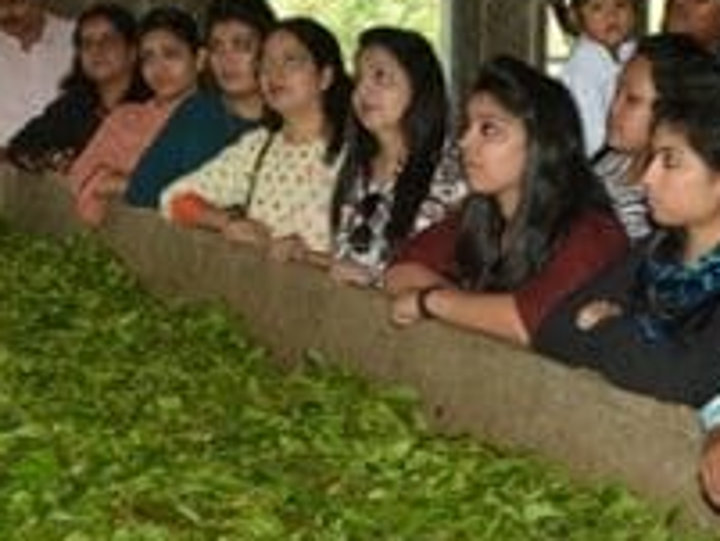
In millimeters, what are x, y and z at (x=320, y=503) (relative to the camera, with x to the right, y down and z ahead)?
(-94, 546, 5042)

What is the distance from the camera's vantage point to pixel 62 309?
25.4 feet

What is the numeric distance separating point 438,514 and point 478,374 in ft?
2.95

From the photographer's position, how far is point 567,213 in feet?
19.4

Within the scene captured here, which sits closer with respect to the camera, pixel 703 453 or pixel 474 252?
pixel 703 453

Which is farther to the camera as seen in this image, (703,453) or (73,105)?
(73,105)

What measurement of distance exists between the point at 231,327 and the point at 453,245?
4.08 ft

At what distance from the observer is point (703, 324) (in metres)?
5.01

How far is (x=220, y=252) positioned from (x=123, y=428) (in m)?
1.84

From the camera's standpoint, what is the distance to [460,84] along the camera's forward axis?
938 centimetres

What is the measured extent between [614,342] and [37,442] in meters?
1.53

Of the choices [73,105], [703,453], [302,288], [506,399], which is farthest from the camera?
[73,105]

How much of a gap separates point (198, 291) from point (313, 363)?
139 centimetres

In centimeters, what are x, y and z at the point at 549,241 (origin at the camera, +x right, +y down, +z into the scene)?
(52, -8, 589)

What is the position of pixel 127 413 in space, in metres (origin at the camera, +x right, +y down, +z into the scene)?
(-0.66, 0.41, 6.05)

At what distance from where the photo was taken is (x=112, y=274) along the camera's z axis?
8.52m

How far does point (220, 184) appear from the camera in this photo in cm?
805

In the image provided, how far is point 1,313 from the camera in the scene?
767 cm

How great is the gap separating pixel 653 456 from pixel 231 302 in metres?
2.90

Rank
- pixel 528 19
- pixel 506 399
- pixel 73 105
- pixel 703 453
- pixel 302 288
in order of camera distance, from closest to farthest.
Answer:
pixel 703 453
pixel 506 399
pixel 302 288
pixel 528 19
pixel 73 105

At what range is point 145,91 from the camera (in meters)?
10.0

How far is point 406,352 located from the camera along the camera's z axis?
243 inches

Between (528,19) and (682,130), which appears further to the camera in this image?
(528,19)
